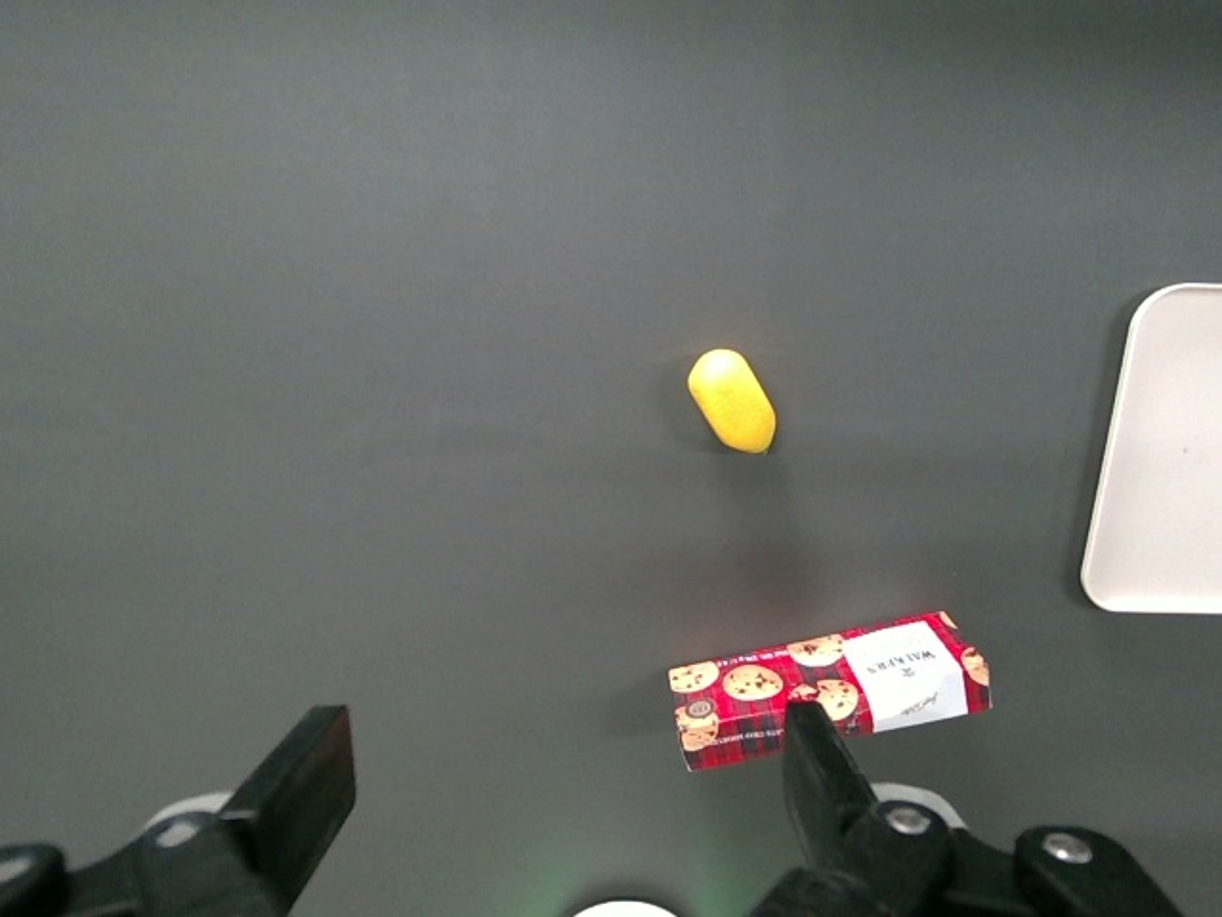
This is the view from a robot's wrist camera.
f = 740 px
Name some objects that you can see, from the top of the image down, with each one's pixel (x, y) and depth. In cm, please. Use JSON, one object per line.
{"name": "yellow lemon", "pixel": [722, 384], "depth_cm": 51.8}
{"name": "white plastic tray", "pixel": [1154, 545], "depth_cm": 59.8}
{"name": "red cookie box", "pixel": [915, 669], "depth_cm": 55.1}
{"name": "white round object", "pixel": [210, 803], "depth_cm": 65.7}

